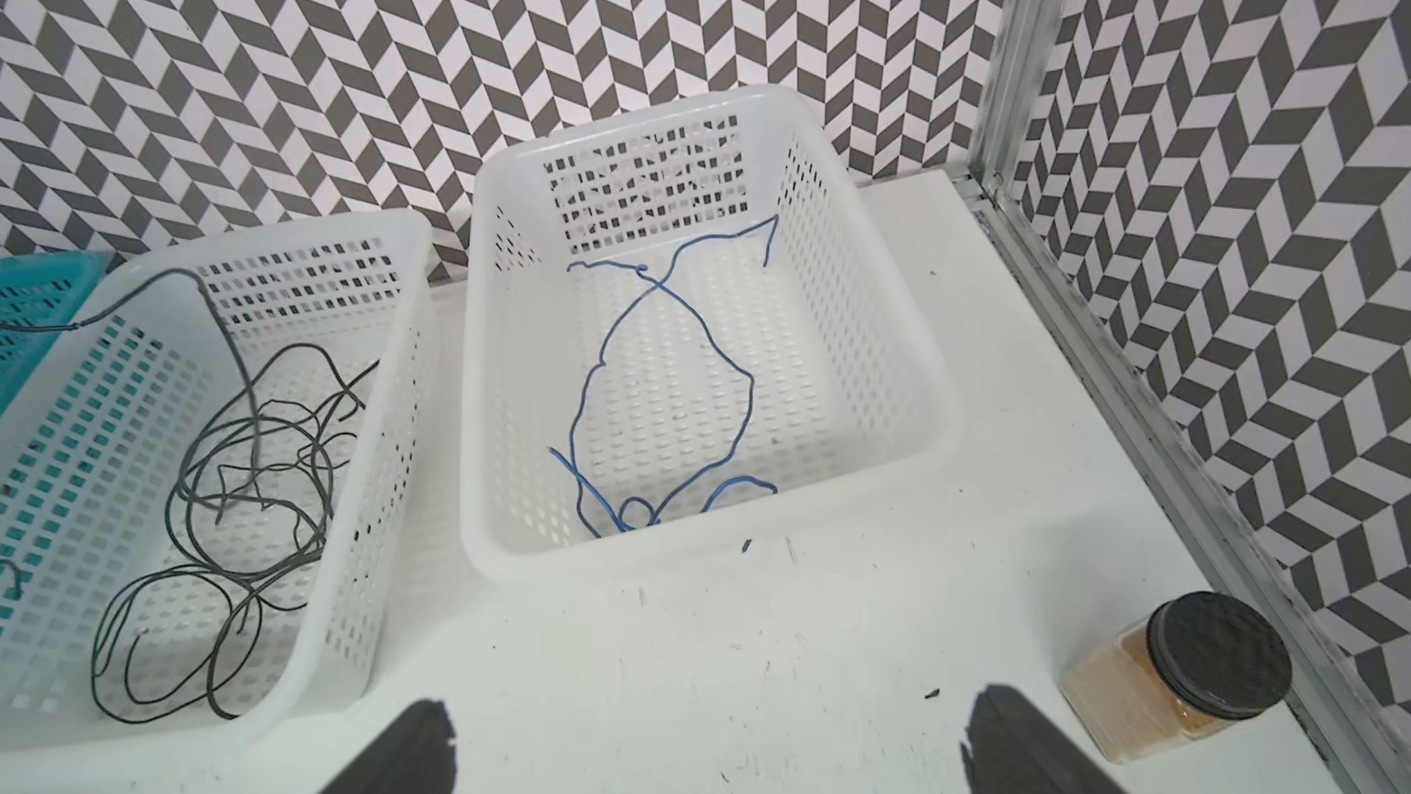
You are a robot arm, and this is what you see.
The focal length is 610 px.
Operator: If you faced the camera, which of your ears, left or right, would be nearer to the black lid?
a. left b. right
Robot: a.
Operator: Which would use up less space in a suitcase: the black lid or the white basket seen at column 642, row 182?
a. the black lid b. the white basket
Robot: a.
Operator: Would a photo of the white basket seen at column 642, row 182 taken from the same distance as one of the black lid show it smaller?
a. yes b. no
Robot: b.
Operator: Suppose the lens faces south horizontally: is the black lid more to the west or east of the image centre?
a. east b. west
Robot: b.
